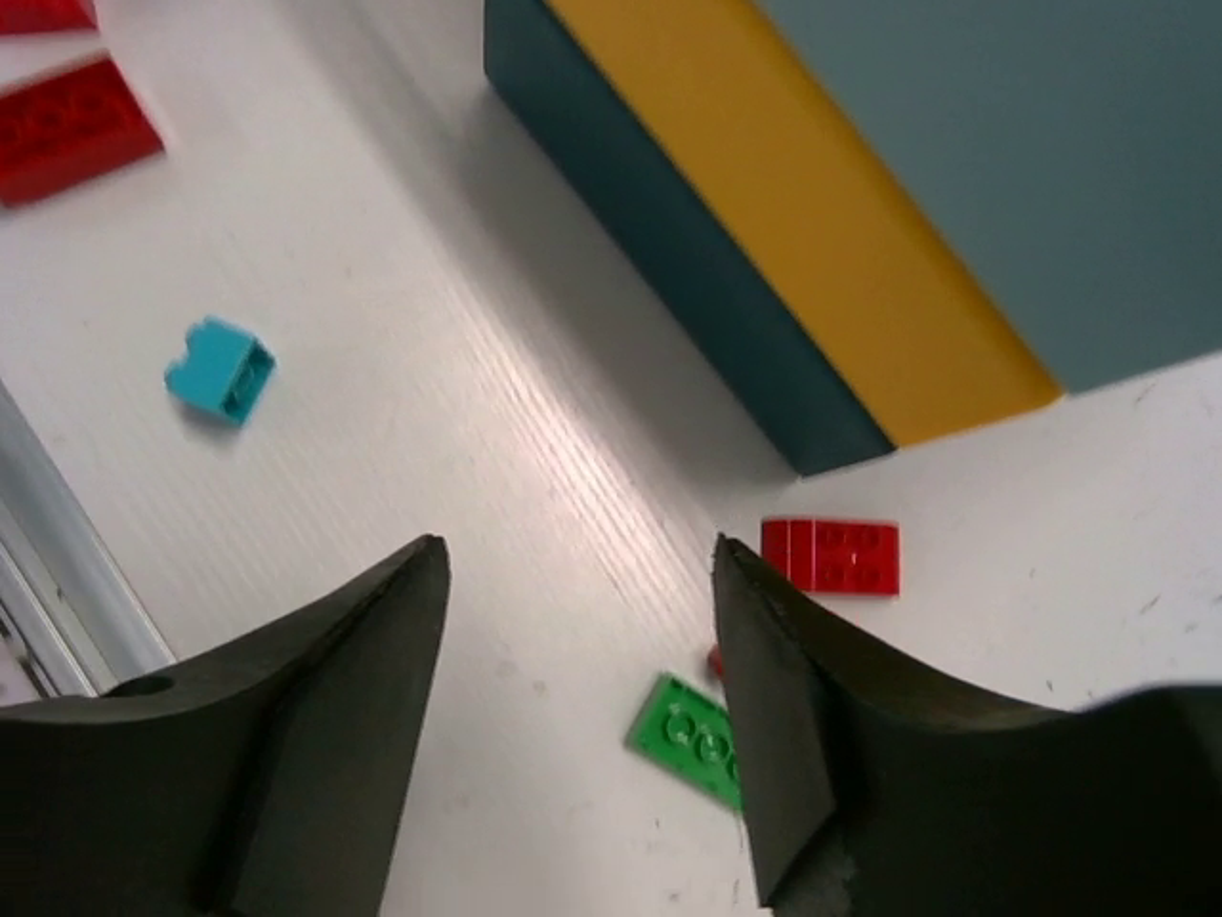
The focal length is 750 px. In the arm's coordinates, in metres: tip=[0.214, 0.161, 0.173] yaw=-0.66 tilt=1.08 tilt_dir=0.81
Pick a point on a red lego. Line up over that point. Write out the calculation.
Red lego: pixel (73, 125)
Spot straight below the gripper: (522, 580)
Offset right in the image ≈ -0.180 m
Offset up in the image ≈ 0.169 m
Image right, in the arm's axes = (cos(yaw), sin(yaw)) = (cos(-0.66), sin(-0.66)) = (0.790, -0.613)
Image up, in the arm's axes = (-sin(yaw), cos(yaw)) = (0.613, 0.790)
Move = offset right · image right + offset up · image up = -0.180 · (0.790, -0.613) + 0.169 · (0.613, 0.790) = (-0.039, 0.244) m
New position = tip + move = (0.214, 0.161) + (-0.039, 0.244) = (0.175, 0.405) m
Length of the move = √((-0.039)² + 0.244²) = 0.247 m
Lined up before moving (within 0.02 m)? 0.247 ≥ 0.02, so no
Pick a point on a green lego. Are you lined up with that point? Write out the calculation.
Green lego: pixel (680, 730)
Spot straight below the gripper: (522, 580)
Offset right in the image ≈ 0.065 m
Offset up in the image ≈ -0.060 m
Image right, in the arm's axes = (cos(yaw), sin(yaw)) = (cos(-0.66), sin(-0.66)) = (0.790, -0.613)
Image up, in the arm's axes = (-sin(yaw), cos(yaw)) = (0.613, 0.790)
Move = offset right · image right + offset up · image up = 0.065 · (0.790, -0.613) + (-0.060) · (0.613, 0.790) = (0.015, -0.087) m
New position = tip + move = (0.214, 0.161) + (0.015, -0.087) = (0.229, 0.074) m
Length of the move = √(0.015² + (-0.087)²) = 0.088 m
Lined up (within 0.02 m)? 0.088 ≥ 0.02, so no
